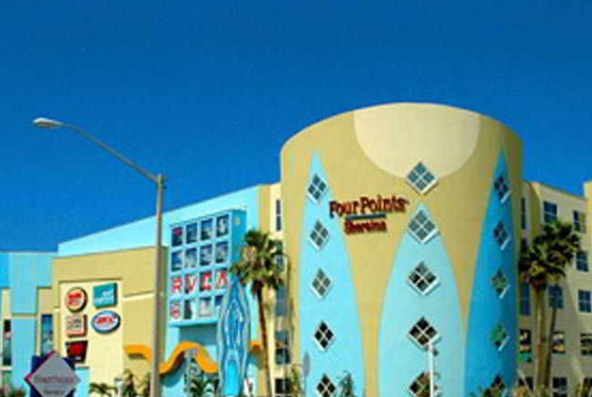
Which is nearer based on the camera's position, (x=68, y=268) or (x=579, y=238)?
(x=579, y=238)

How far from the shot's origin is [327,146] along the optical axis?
5730 cm

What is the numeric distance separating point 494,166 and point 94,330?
37710mm

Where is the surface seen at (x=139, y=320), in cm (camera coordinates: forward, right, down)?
(7252, -1251, 975)

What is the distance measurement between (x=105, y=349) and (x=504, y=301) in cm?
3527

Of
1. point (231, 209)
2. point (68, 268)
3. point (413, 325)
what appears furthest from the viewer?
point (68, 268)

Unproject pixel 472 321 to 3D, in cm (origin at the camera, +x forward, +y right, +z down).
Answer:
(5254, 1032, 717)

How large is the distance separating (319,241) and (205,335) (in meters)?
15.6

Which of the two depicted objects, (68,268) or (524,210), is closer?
(524,210)

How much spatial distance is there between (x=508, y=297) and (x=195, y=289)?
24699 mm

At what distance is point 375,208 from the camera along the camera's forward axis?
177 feet

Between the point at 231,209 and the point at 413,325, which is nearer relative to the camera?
the point at 413,325

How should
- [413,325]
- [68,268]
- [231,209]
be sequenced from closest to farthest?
1. [413,325]
2. [231,209]
3. [68,268]

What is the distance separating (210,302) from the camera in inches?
2630

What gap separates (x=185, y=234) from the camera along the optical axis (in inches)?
2781

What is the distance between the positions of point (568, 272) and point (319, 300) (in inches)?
737

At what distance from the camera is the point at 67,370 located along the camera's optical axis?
78.5 feet

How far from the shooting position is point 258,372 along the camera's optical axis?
210 feet

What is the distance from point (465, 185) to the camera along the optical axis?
2119 inches

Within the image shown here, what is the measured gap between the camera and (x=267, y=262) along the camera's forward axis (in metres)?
60.6

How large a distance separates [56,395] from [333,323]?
33.2m

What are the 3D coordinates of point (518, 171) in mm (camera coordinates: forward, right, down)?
(57827, 14373, -1750)

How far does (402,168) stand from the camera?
53890mm
